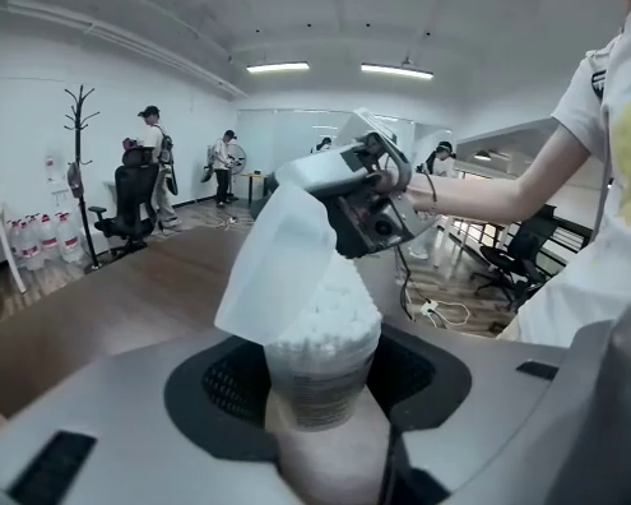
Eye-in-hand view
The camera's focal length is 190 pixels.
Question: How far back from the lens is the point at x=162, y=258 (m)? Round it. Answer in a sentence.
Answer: Seen from the camera, the point at x=162, y=258 lies at a depth of 0.50 metres.

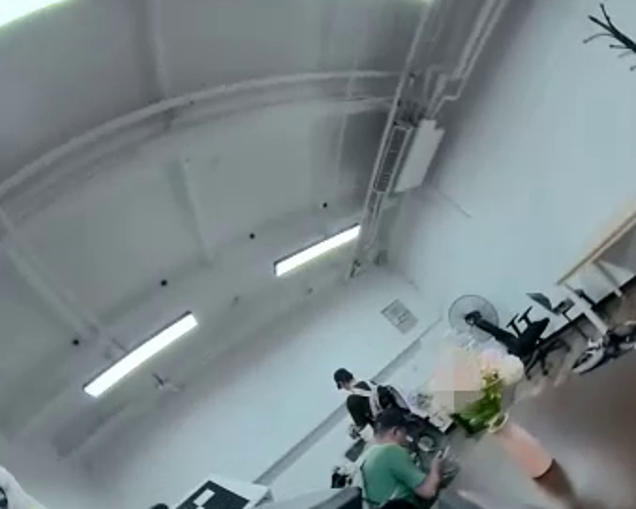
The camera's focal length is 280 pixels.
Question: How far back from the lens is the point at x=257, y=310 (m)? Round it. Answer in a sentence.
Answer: Seen from the camera, the point at x=257, y=310 lies at a depth of 3.92 metres.

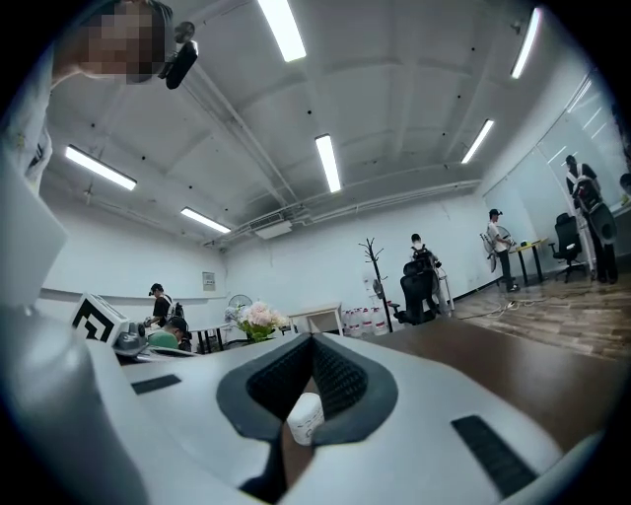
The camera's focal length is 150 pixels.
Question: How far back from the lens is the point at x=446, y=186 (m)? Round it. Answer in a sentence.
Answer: Seen from the camera, the point at x=446, y=186 lies at a depth of 2.59 metres.

